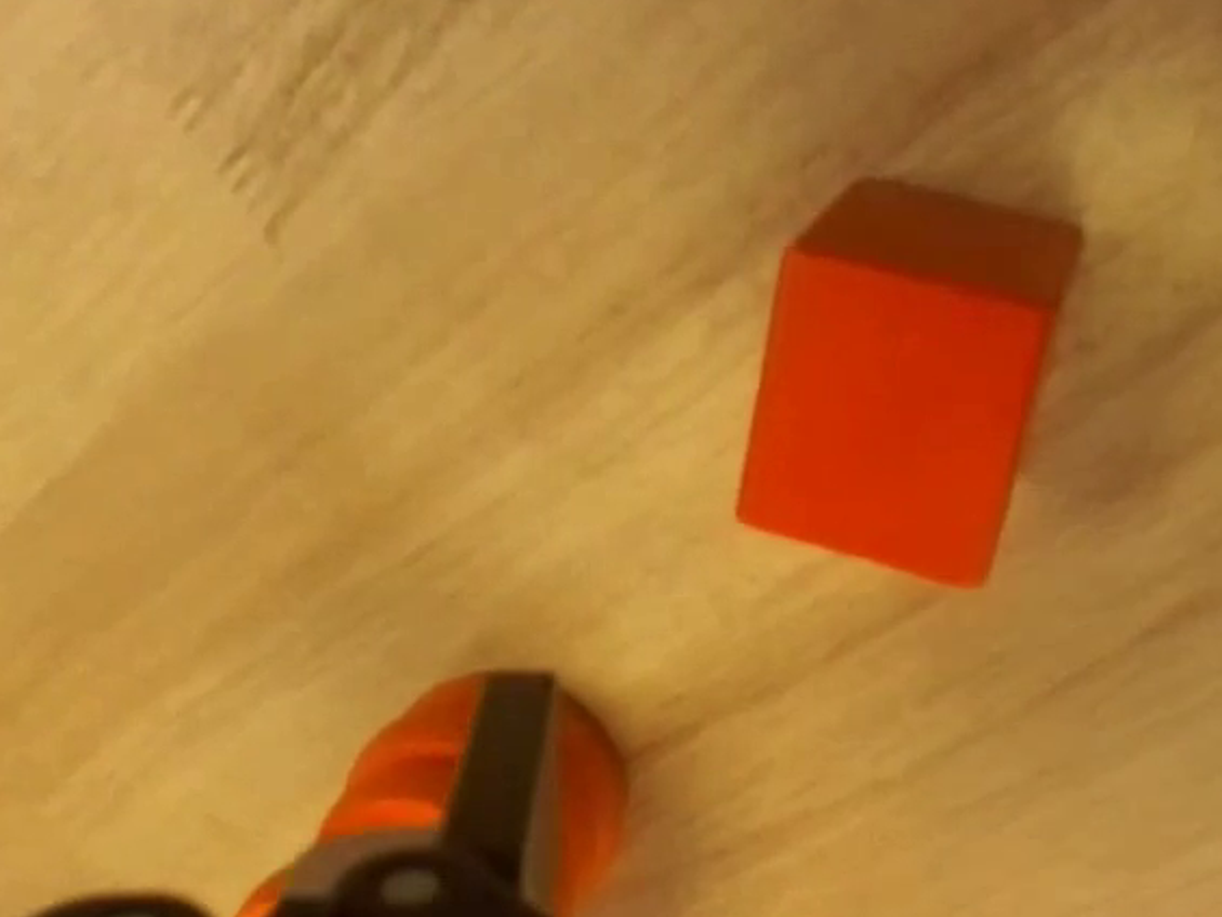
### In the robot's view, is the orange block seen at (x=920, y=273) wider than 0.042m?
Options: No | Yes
No

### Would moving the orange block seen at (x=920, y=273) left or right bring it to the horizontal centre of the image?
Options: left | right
left

